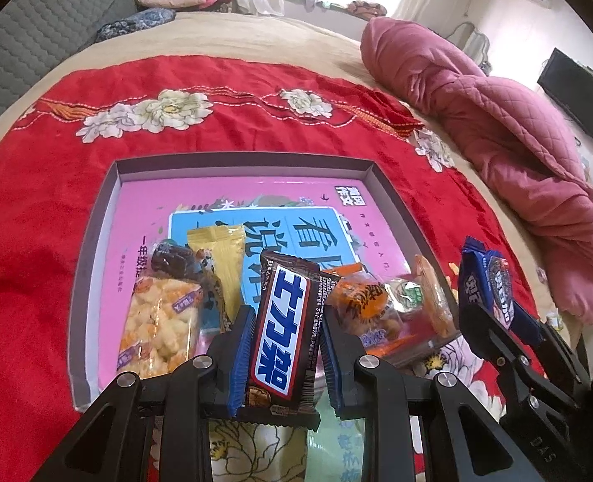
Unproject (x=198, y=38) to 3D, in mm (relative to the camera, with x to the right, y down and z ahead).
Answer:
(-308, -658, 599)

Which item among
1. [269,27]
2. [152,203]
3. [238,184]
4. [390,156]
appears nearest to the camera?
[152,203]

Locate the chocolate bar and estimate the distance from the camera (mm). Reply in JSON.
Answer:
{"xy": [284, 332], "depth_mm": 103}

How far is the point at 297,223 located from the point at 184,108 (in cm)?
25.1

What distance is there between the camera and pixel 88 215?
18.6cm

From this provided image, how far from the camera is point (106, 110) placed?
28.1cm

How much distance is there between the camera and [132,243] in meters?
0.190

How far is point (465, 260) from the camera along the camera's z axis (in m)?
0.125

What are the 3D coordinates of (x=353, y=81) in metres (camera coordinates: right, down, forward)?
(0.166, -0.456, 0.624)

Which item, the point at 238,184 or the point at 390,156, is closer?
the point at 238,184

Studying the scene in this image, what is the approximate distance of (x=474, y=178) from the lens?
1.639ft

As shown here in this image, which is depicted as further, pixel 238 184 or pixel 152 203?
pixel 238 184

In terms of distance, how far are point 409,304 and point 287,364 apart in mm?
139

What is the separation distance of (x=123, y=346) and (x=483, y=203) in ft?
1.795

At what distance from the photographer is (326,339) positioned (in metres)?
0.094

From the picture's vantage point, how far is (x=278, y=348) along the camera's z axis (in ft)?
0.326

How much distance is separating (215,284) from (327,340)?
8.9cm

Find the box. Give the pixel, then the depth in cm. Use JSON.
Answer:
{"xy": [101, 211], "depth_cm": 17.9}

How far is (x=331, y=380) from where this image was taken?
77mm
